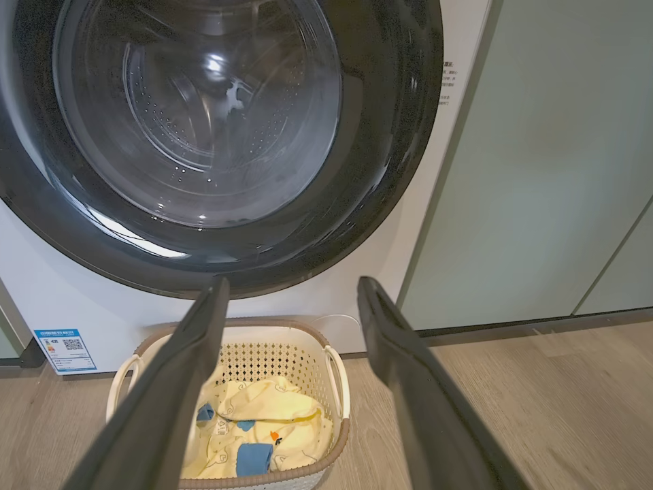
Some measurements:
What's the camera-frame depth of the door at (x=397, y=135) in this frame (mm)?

approximately 364 millimetres

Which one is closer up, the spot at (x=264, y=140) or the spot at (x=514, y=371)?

the spot at (x=264, y=140)

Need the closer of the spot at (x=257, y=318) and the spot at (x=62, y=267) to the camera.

the spot at (x=62, y=267)

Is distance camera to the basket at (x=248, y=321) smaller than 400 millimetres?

no

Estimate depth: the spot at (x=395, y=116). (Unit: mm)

approximately 353 millimetres

